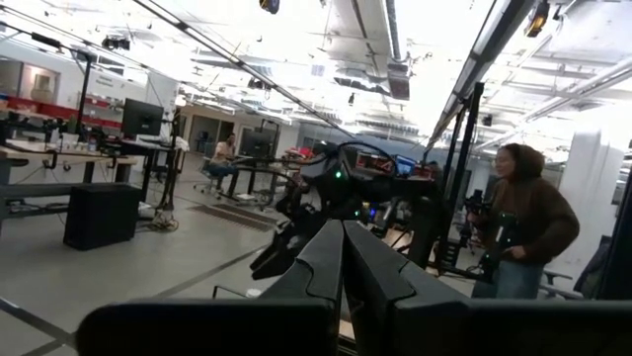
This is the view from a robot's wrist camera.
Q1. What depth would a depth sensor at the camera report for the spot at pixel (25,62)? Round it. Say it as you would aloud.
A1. four hundred centimetres

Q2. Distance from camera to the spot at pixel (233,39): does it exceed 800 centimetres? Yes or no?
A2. no

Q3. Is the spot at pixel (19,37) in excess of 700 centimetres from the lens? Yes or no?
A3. no

